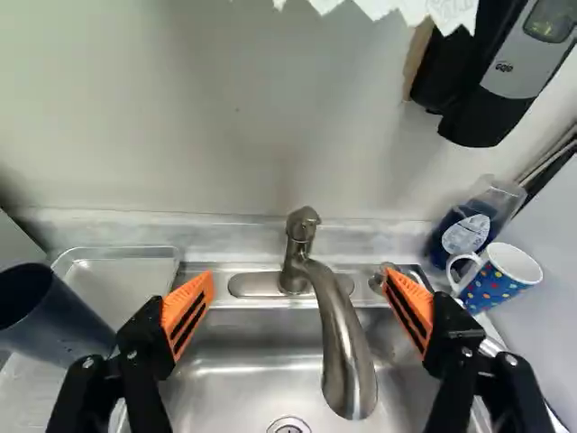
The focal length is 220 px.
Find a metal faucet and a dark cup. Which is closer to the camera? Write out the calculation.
Metal faucet: pixel (349, 381), depth ≈ 18.2 cm
Dark cup: pixel (70, 327), depth ≈ 25.5 cm
Depths: 18.2 < 25.5
Closer to the camera: metal faucet
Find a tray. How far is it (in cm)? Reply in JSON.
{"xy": [114, 279], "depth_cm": 42.0}
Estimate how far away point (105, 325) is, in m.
0.322
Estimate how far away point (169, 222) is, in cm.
42.3
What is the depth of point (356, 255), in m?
0.514
